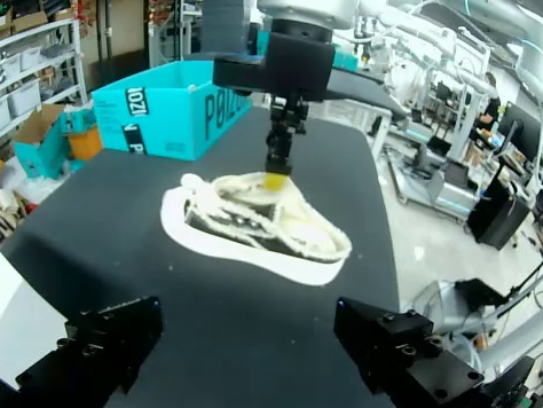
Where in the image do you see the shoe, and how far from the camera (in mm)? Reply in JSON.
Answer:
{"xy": [252, 228], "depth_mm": 265}

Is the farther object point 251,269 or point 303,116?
point 251,269

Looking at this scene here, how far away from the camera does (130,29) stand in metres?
2.312

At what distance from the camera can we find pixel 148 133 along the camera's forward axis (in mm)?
455

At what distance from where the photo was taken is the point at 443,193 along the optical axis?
1.594 meters

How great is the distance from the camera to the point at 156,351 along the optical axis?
0.669 feet

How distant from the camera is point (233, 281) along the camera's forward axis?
289 mm

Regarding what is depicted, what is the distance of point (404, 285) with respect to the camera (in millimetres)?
1173

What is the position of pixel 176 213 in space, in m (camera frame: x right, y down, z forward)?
(-0.125, 0.012, 0.303)

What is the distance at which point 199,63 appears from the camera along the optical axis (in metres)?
0.695

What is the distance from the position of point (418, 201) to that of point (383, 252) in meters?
1.693

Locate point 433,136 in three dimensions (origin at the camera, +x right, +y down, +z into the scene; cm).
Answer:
(164.5, -69.7, 198.2)

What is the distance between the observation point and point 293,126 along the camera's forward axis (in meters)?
0.231

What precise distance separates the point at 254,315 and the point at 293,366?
7.5cm

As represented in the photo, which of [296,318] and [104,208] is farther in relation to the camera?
[104,208]

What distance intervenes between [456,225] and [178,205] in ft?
7.414

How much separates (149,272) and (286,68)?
0.942 ft

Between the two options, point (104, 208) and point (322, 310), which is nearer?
point (322, 310)
